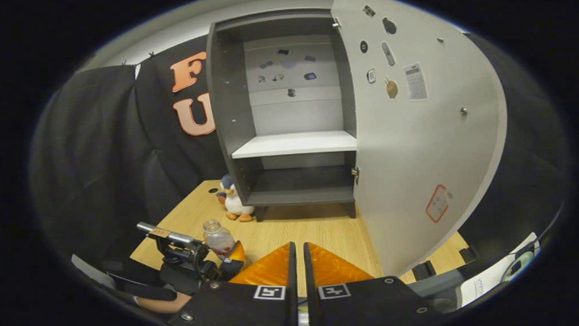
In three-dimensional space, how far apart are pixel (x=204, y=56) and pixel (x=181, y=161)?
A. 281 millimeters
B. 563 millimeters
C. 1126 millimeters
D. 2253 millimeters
B. 563 millimeters

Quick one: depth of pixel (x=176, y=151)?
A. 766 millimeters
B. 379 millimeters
A. 766 millimeters

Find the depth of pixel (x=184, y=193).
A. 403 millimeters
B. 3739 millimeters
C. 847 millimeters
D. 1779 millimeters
C. 847 millimeters

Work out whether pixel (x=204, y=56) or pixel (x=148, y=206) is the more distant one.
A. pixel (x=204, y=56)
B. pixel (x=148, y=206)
B. pixel (x=148, y=206)

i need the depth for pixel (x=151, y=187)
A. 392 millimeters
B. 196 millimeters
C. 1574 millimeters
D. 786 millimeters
D. 786 millimeters

